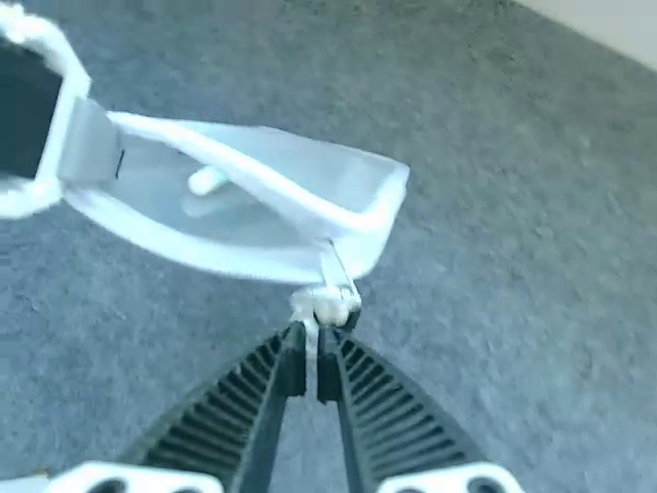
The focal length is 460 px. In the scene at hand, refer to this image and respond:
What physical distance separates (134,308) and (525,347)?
26.6 centimetres

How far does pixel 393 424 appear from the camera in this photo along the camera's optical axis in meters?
0.09

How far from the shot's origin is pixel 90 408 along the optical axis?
30.2 cm

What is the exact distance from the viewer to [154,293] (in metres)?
0.33

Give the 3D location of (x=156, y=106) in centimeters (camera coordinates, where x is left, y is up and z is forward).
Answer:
(15.5, 11.9, 39.1)

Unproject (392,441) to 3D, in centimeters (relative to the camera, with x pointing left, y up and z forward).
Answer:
(-1.0, -3.6, 8.7)

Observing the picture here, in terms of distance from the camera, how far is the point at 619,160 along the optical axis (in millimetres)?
354

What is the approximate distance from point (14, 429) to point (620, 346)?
0.40m

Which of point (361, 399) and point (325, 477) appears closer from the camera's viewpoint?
point (361, 399)

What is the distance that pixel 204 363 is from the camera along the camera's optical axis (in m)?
0.31

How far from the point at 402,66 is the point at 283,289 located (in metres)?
0.22

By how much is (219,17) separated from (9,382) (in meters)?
0.34

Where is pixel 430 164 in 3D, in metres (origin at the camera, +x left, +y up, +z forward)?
(-0.070, 0.064, 0.360)

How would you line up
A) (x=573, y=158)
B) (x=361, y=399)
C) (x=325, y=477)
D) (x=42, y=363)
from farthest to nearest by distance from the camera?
(x=573, y=158), (x=42, y=363), (x=325, y=477), (x=361, y=399)

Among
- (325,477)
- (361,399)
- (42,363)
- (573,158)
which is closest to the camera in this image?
(361,399)

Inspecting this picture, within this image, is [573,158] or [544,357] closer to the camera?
[544,357]

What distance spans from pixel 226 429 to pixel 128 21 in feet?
1.49

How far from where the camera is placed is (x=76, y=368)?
0.31 metres

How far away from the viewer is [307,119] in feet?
1.25

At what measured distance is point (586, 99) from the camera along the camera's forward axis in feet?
1.23

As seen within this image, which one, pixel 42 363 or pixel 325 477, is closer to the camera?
pixel 325 477

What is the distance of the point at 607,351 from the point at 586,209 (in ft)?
0.34

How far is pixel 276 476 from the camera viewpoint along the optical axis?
281 mm
